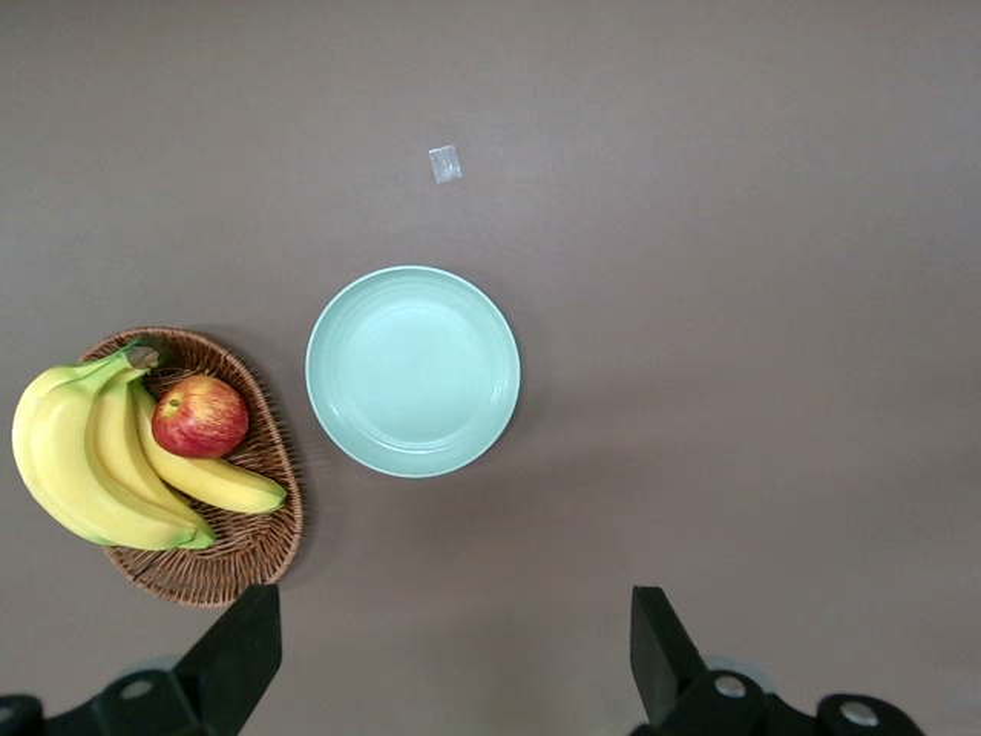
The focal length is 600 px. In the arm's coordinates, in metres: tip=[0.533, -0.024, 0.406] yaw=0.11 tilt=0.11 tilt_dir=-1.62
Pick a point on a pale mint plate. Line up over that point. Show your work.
Pale mint plate: at (414, 367)
Where the gripper would land: (491, 358)
Error right in the picture ≈ -0.072 m
Error up in the picture ≈ -0.007 m
Picture right, in the arm's axes = (cos(yaw), sin(yaw)) = (cos(0.11), sin(0.11)) = (0.994, 0.110)
Picture up, in the arm's axes = (-sin(yaw), cos(yaw)) = (-0.110, 0.994)
Move = error right · picture right + error up · picture up = -0.072 · (0.994, 0.110) + (-0.007) · (-0.110, 0.994) = (-0.071, -0.015) m
New position = tip + move = (0.533, -0.024) + (-0.071, -0.015) = (0.462, -0.039) m
Distance to move = √((-0.071)² + (-0.015)²) = 0.073 m
Lined up before the move (within 0.02 m)? 0.073 ≥ 0.02, so no
